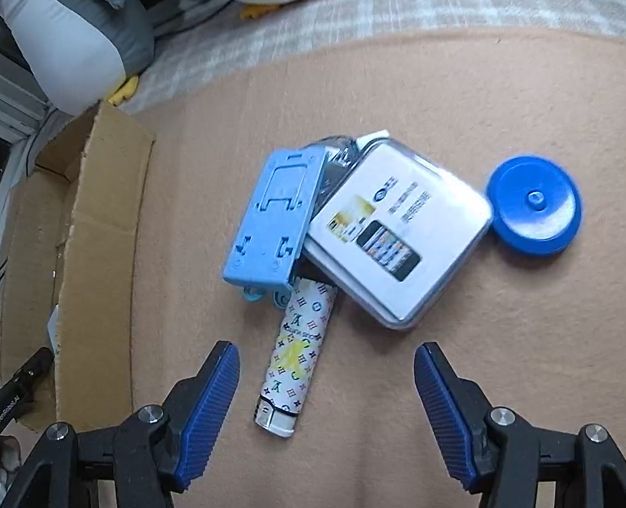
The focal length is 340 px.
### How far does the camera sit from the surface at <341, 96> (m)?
0.202 meters

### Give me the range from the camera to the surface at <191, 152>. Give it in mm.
244 millimeters

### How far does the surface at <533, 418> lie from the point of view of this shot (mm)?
118 millimeters

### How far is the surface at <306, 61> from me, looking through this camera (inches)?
8.8 inches

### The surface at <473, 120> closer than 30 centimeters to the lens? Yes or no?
Yes

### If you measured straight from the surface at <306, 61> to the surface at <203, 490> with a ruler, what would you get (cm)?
30.3 centimeters

